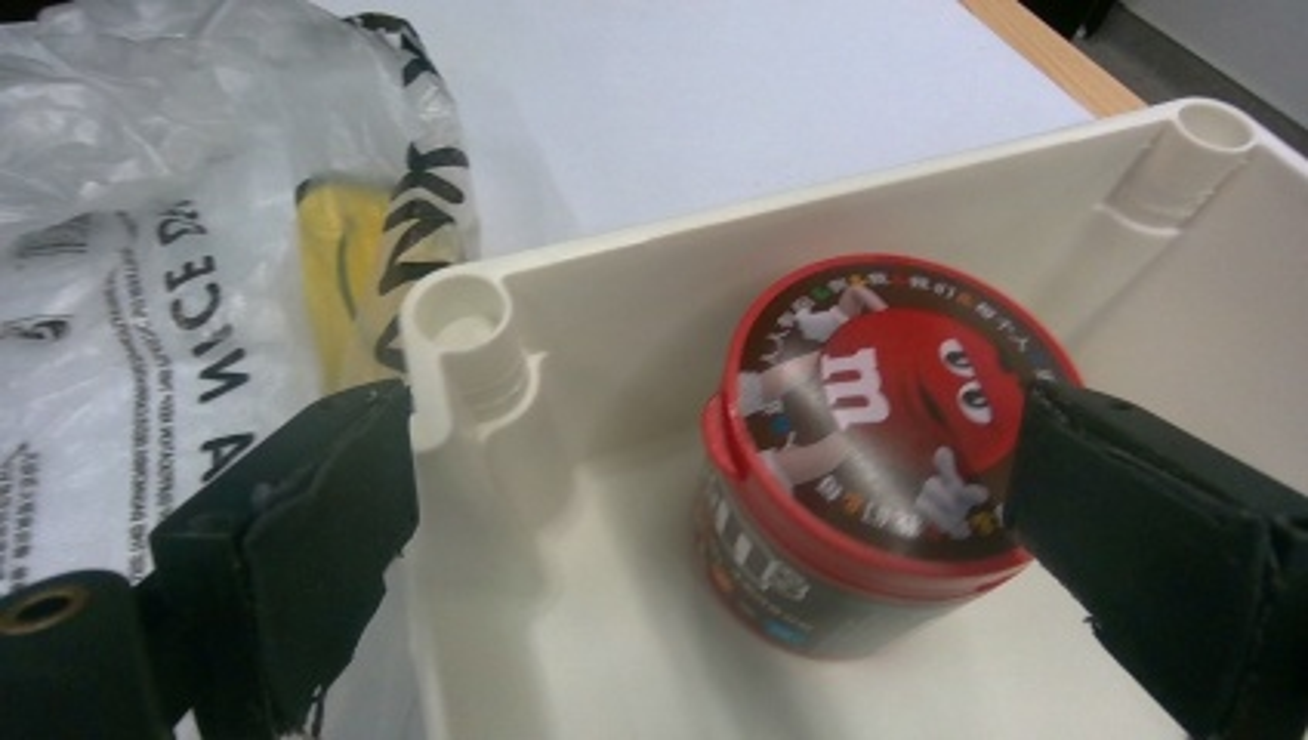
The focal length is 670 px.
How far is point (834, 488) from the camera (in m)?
0.106
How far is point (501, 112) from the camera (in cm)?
26.8
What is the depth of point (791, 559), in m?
0.116
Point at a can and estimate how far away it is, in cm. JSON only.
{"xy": [859, 423], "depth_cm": 11.1}
